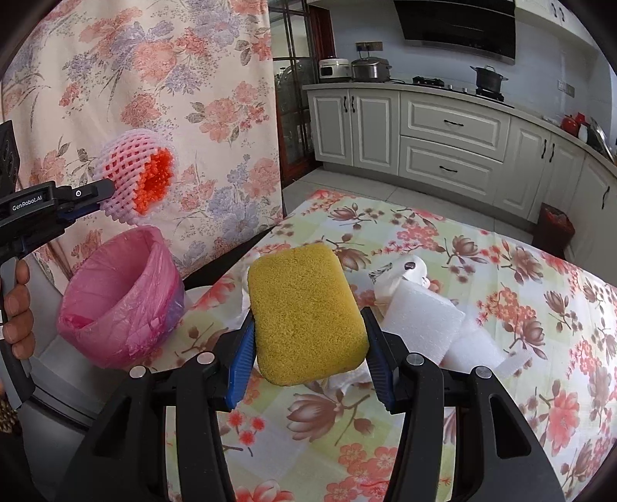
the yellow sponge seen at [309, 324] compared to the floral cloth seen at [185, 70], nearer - the yellow sponge
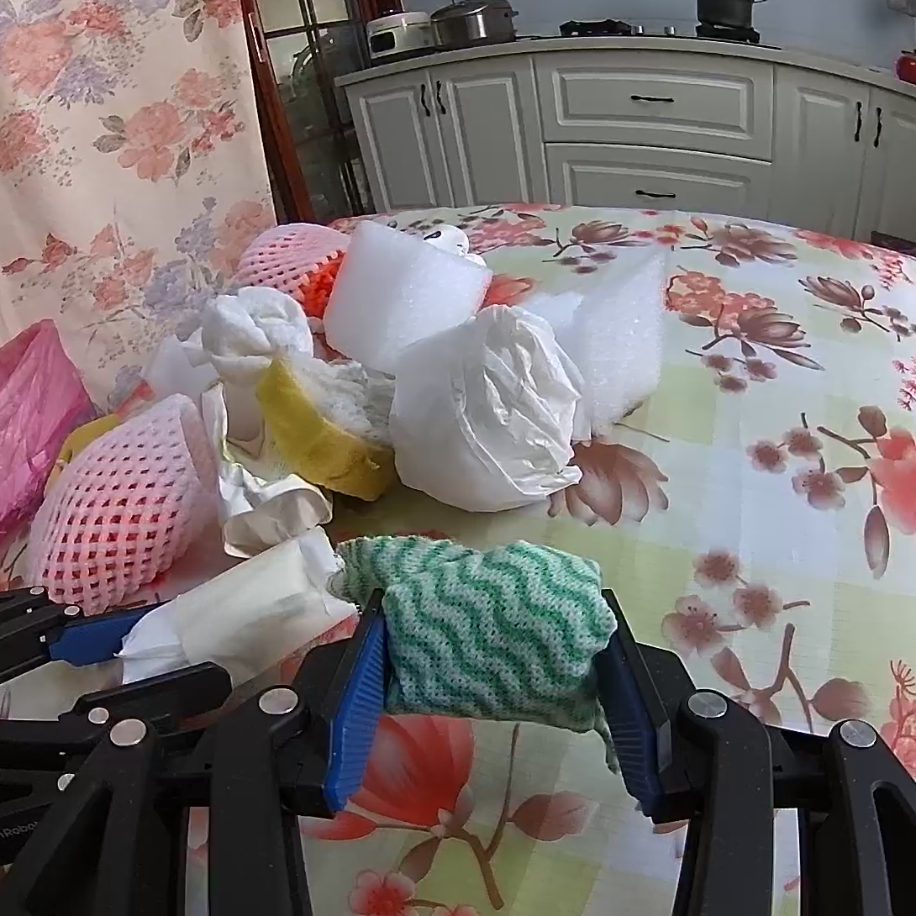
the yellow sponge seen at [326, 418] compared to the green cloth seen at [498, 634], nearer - the green cloth
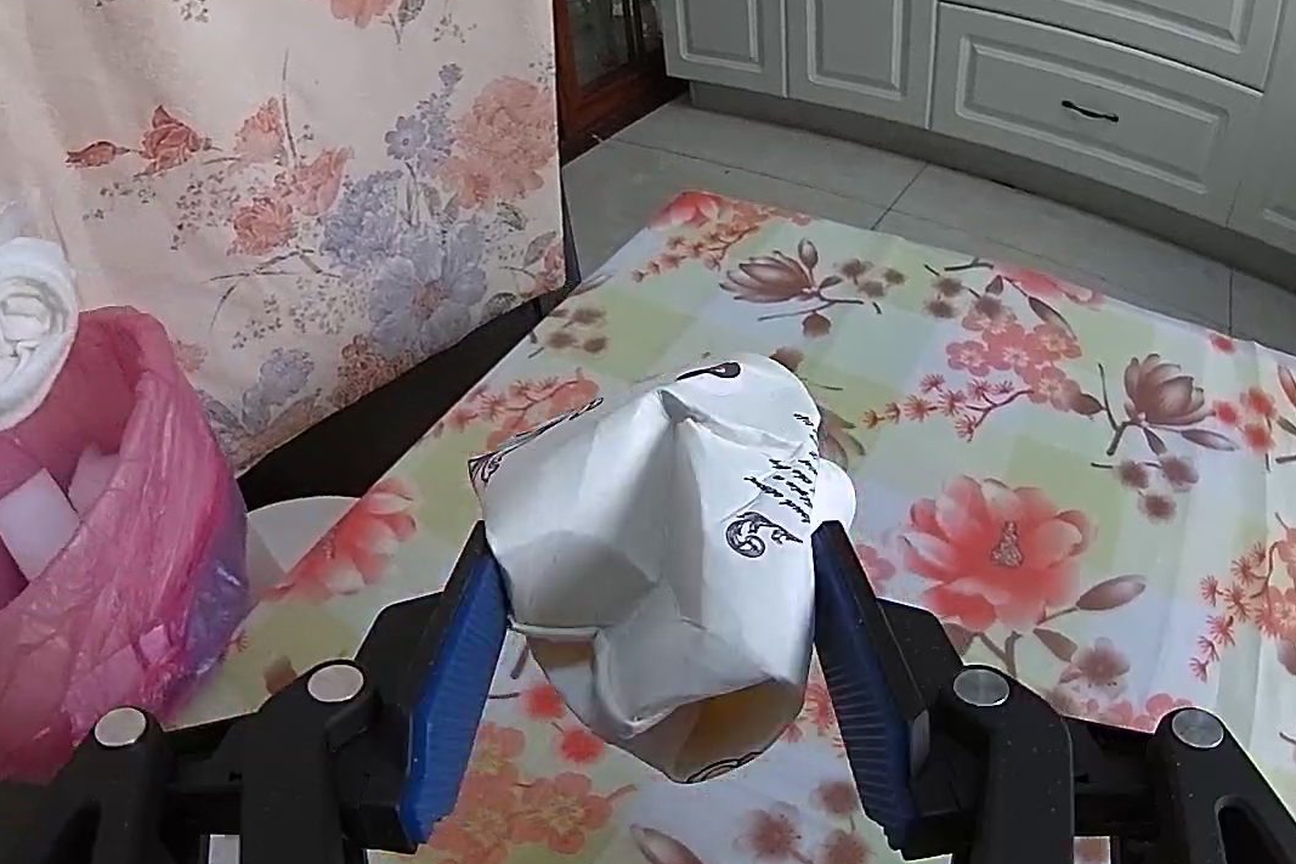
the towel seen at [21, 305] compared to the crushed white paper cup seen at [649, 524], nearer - the crushed white paper cup
